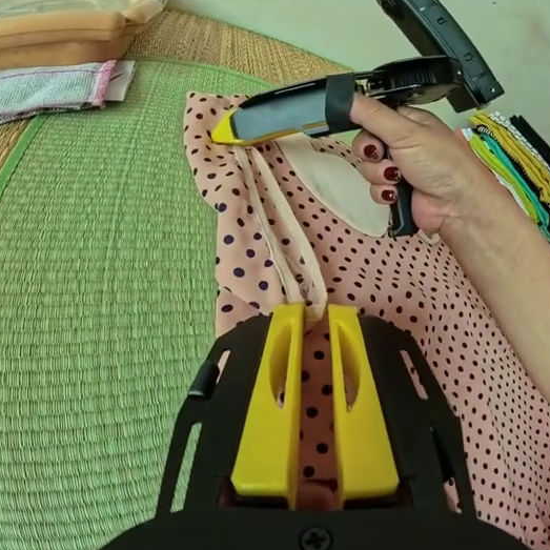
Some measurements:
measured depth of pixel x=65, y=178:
299mm
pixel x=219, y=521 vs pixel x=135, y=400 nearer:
pixel x=219, y=521
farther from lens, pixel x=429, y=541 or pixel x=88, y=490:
pixel x=88, y=490
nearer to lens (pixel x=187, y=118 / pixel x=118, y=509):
pixel x=118, y=509
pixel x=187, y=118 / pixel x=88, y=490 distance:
449mm
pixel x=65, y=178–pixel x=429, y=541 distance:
419mm
